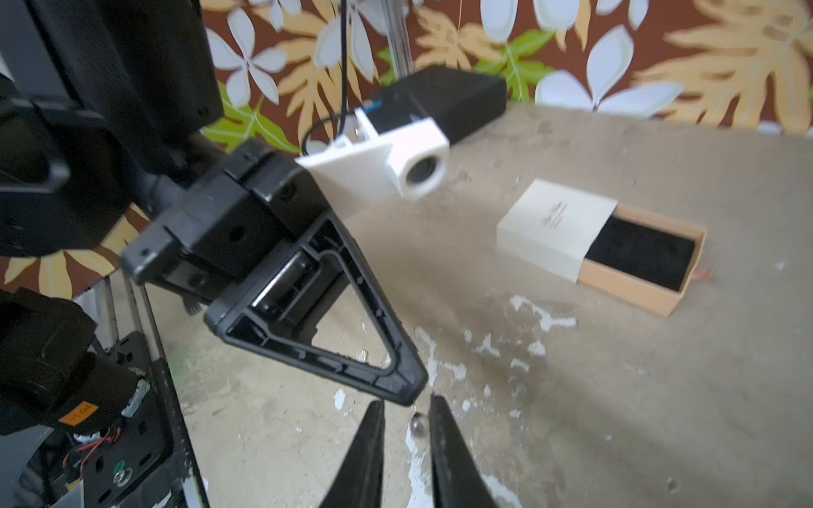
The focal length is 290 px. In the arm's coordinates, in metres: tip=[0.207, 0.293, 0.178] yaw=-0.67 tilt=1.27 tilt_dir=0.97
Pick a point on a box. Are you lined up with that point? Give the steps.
Box: at (616, 247)
Where the gripper would land if lowered straight down: (455, 499)
Offset right in the picture ≈ 0.186 m
Offset up in the picture ≈ 0.178 m
Picture right, in the arm's axes = (cos(yaw), sin(yaw)) = (cos(-0.67), sin(-0.67)) = (0.784, -0.621)
Picture up, in the arm's axes = (-sin(yaw), cos(yaw)) = (0.621, 0.784)
Move = offset right × picture right + offset up × picture up = 0.186 × (0.784, -0.621) + 0.178 × (0.621, 0.784) = (0.256, 0.024) m
Target = tip + move = (0.207, 0.293) + (0.256, 0.024) = (0.463, 0.317) m
Distance to move = √(0.256² + 0.024²) = 0.257 m
Lined up (within 0.02 m)? 0.257 ≥ 0.02, so no
